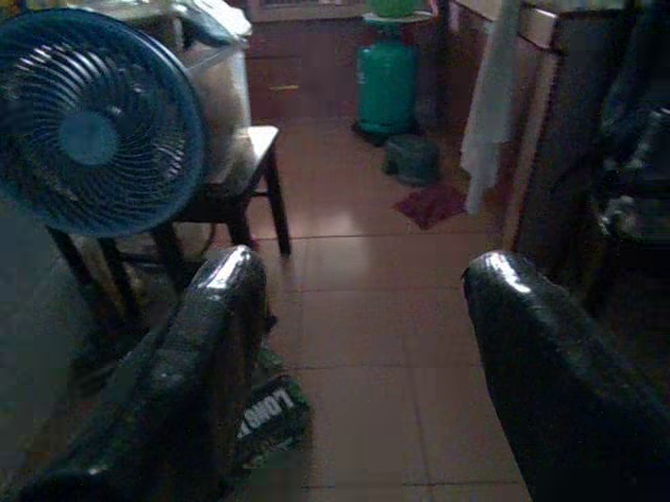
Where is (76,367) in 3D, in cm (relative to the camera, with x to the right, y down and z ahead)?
(-58.1, 27.2, 93.7)

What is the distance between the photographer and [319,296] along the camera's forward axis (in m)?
1.125

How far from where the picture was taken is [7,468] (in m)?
0.786

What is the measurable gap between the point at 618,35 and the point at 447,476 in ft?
3.050

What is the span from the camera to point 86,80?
0.439m

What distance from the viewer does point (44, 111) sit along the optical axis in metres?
0.442

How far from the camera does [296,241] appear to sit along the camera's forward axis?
1.322 metres

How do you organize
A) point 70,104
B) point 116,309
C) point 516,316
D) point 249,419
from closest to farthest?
point 516,316, point 70,104, point 249,419, point 116,309

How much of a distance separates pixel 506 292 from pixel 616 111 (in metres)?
0.940

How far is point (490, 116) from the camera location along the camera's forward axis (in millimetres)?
1123

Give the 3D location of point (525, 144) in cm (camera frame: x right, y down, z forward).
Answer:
(47.2, -25.4, 105.6)

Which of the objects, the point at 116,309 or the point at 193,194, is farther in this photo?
the point at 116,309

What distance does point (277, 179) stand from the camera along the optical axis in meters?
1.150

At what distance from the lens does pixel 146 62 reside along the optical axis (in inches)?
17.56

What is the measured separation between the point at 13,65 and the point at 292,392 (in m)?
0.631

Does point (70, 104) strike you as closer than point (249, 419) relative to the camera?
Yes

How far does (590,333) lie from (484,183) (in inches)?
49.43

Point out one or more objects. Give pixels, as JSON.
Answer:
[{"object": "green gas cylinder", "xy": [387, 85]}]
